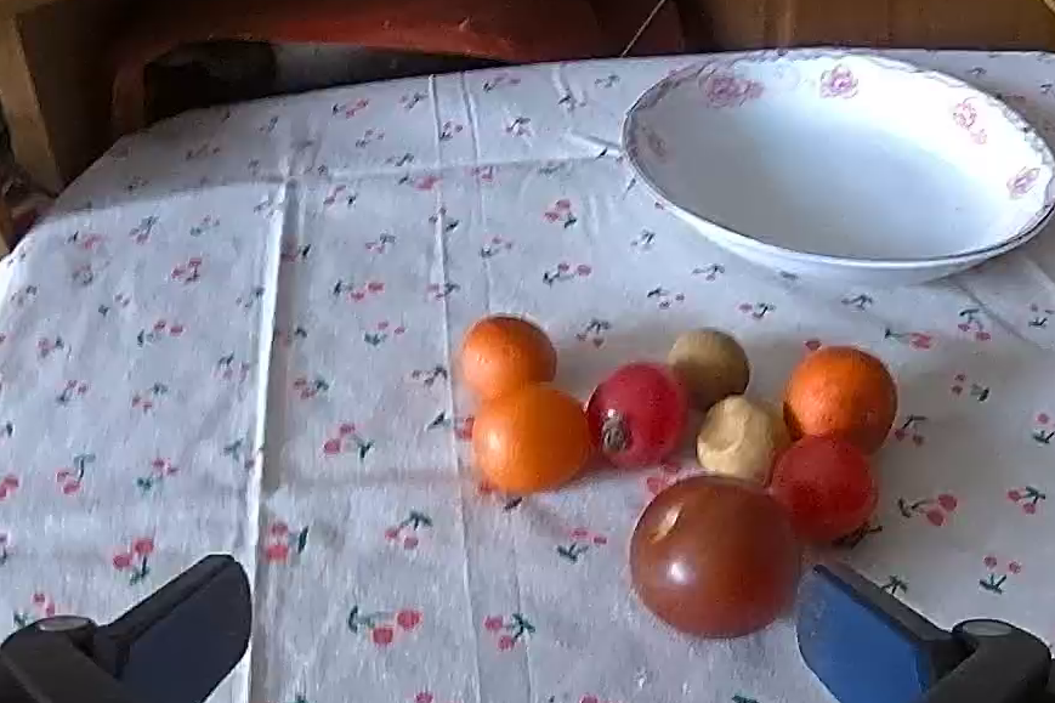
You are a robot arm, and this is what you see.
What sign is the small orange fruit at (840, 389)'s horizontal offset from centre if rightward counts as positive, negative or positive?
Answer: positive
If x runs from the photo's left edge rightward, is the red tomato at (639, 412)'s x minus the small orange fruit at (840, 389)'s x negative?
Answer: yes
